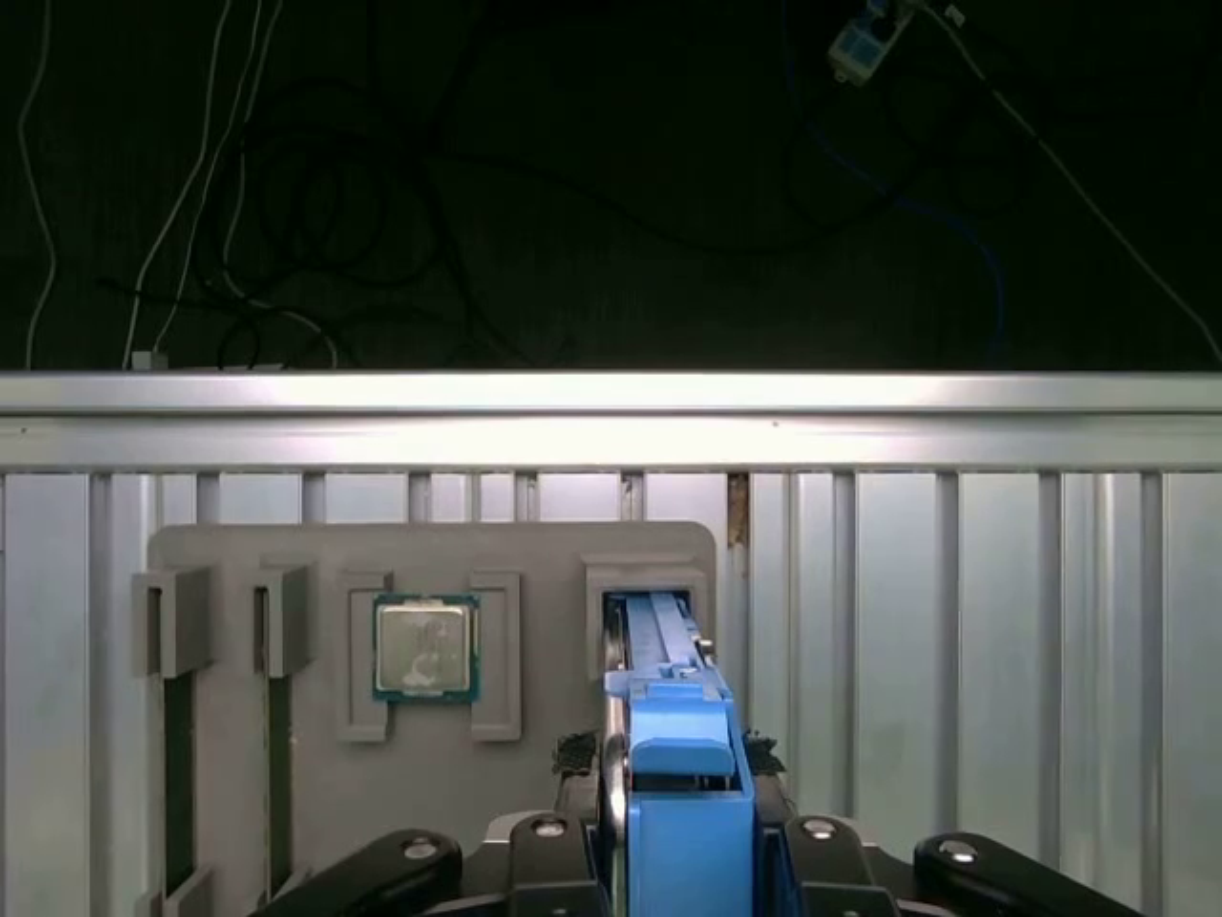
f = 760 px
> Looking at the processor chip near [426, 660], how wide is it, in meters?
That'd be about 0.036 meters.
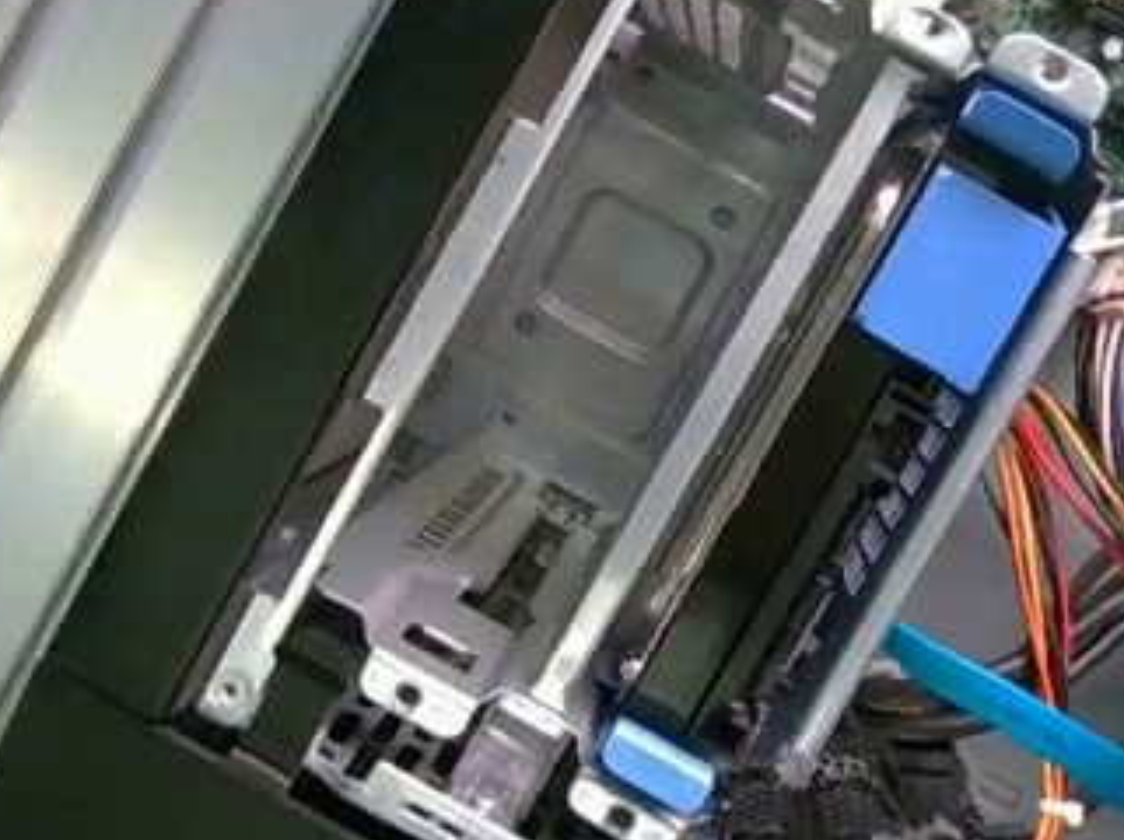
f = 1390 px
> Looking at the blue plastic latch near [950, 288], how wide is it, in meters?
That'd be about 0.022 meters.
